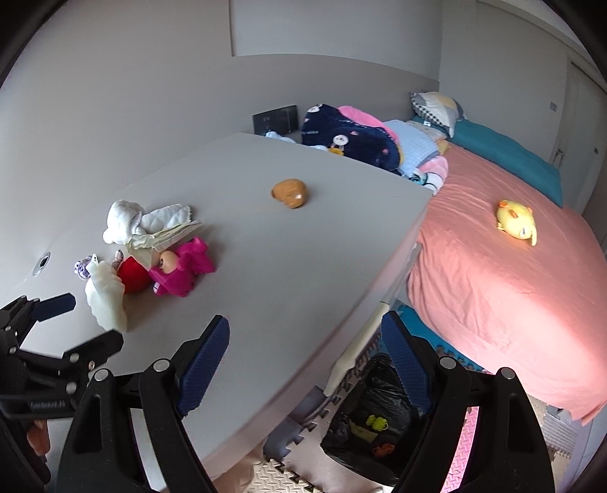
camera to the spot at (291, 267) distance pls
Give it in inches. About 8.8 in.
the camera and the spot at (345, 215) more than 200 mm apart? yes
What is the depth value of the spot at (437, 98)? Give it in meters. I'd estimate 1.260 m.
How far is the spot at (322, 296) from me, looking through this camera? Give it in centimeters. The spot at (322, 296) sits about 20.0 cm away.
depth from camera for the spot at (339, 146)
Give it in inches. Approximately 21.9 in.
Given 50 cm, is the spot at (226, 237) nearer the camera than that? yes
